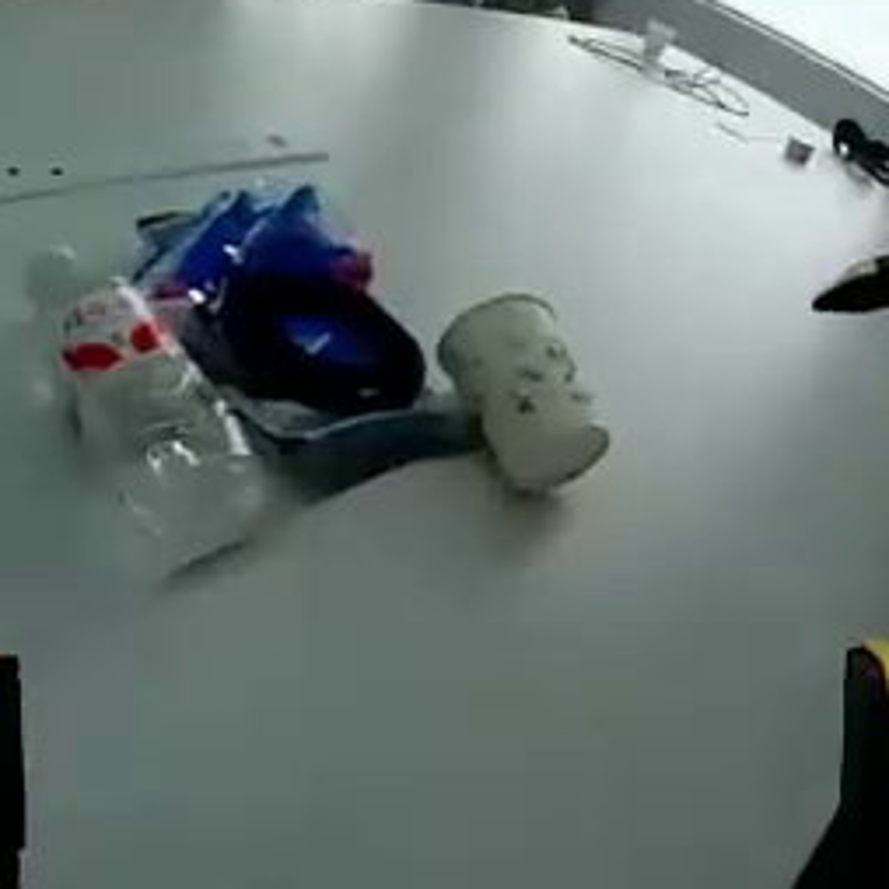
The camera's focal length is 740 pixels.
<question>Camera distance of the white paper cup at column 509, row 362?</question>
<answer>About 0.350 m.</answer>
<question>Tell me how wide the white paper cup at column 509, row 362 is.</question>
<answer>About 0.052 m.</answer>
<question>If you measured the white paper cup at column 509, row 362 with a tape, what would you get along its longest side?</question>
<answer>About 0.095 m.</answer>
